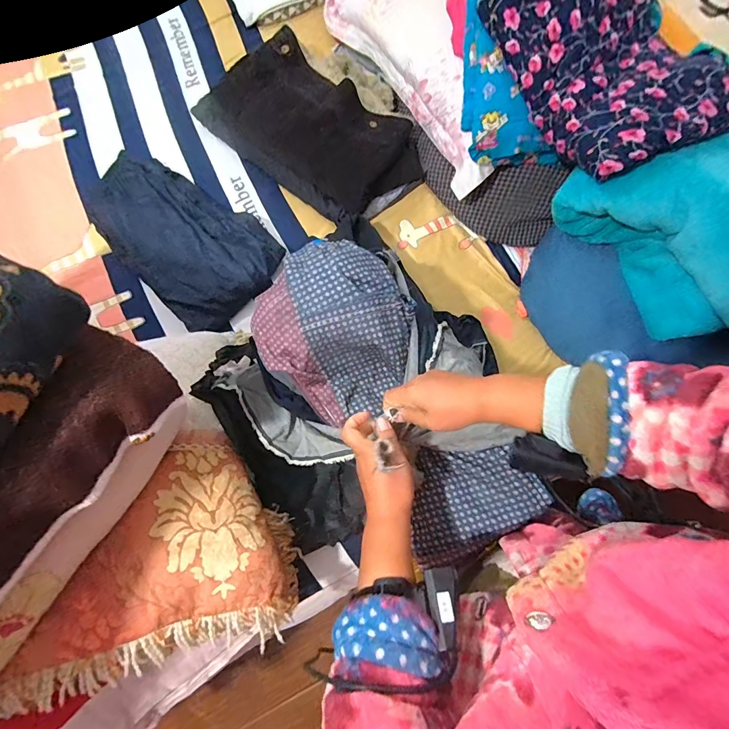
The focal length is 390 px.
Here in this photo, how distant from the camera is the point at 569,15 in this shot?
2.458ft

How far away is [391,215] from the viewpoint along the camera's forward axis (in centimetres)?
104.3

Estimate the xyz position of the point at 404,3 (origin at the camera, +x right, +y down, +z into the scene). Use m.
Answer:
(0.098, -0.893, 0.957)

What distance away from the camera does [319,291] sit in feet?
1.809

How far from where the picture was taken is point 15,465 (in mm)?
401

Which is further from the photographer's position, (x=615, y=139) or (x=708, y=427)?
(x=615, y=139)

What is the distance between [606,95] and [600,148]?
129 mm

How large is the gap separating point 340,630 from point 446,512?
8.74 inches

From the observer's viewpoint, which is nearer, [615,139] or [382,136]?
[615,139]

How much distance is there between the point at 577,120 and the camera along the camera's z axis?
0.746 metres

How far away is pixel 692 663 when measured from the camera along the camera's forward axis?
0.201m

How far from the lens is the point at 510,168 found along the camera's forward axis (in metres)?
0.947

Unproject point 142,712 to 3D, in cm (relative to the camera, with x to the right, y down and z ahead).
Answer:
(-37.8, 59.2, 65.8)

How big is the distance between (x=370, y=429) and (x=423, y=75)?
947 mm

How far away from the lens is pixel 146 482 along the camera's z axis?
2.043ft

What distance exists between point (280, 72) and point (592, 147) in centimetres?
81.1

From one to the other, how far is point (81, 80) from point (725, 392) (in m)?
1.649

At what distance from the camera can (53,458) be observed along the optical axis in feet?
1.407

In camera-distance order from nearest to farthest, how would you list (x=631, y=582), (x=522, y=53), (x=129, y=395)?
(x=631, y=582), (x=129, y=395), (x=522, y=53)

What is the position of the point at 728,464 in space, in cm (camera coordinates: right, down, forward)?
(26.6, 7.3, 28.3)

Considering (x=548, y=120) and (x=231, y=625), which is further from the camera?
(x=548, y=120)

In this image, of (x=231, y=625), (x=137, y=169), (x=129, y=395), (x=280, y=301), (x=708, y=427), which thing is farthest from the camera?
(x=137, y=169)

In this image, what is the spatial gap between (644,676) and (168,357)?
0.815 meters
